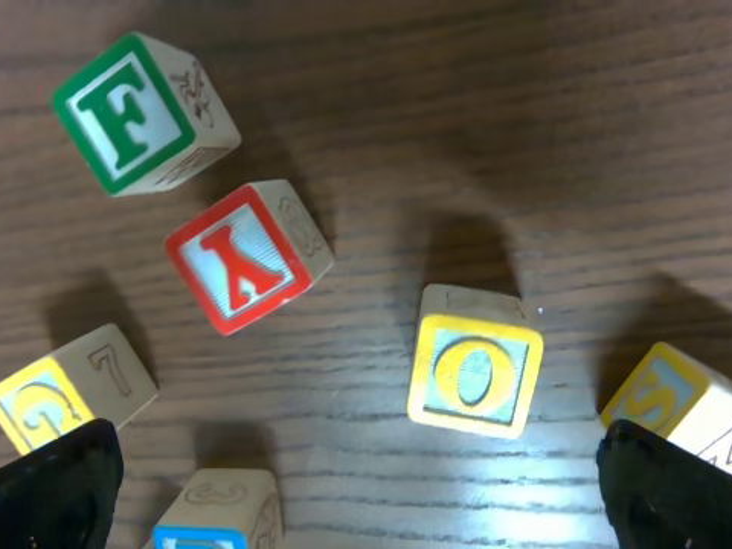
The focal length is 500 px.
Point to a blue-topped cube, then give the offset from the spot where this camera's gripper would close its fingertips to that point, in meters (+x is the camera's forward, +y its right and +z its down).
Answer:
(217, 511), offset (0.057, -0.043, 0.040)

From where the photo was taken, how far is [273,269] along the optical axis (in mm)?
123

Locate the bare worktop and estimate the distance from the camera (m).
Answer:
[580, 139], 0.137 m

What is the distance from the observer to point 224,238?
123mm

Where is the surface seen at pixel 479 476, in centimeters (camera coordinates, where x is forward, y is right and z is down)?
(16.3, 3.7, 6.6)

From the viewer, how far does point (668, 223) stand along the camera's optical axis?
0.453 ft

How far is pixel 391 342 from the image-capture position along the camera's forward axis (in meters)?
0.157

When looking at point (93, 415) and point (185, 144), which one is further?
point (93, 415)

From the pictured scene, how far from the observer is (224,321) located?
0.128m

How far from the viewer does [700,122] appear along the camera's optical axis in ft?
0.433

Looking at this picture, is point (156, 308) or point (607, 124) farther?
point (156, 308)

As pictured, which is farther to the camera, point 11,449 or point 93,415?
point 11,449

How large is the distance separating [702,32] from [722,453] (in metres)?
0.105

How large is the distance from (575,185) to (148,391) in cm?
15.0

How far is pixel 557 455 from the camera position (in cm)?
15.7

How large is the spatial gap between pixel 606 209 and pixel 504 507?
10.0 cm

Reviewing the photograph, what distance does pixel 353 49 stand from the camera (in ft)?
0.458

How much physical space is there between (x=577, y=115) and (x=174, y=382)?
152mm

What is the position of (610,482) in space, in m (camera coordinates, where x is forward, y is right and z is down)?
(0.090, 0.044, 0.038)
